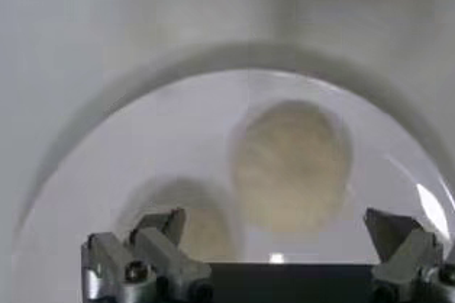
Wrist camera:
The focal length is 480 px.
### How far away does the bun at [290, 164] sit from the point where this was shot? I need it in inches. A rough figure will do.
13 in or so.

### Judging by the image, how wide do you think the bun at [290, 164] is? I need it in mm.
That'd be about 83 mm.

